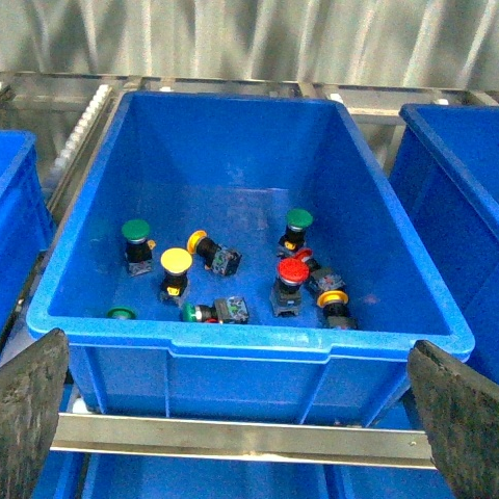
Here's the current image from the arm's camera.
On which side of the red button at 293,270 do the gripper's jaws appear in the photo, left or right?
left
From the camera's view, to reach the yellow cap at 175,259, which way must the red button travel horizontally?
left
